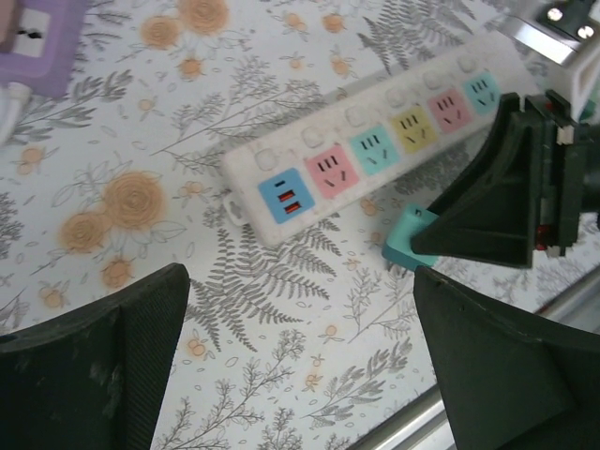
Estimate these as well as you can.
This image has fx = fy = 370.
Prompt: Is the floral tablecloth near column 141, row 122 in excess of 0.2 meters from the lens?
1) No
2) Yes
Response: 2

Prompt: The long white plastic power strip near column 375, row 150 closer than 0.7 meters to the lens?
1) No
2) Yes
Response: 2

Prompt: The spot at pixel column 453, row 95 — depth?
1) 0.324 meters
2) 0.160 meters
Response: 1

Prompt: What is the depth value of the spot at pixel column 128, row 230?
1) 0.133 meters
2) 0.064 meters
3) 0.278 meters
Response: 3

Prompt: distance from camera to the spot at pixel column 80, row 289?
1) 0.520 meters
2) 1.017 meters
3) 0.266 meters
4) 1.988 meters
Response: 3

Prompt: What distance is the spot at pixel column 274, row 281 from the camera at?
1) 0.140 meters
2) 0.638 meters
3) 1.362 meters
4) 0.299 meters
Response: 4

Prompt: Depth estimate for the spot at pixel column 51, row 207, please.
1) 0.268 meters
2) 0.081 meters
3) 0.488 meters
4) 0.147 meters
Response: 1

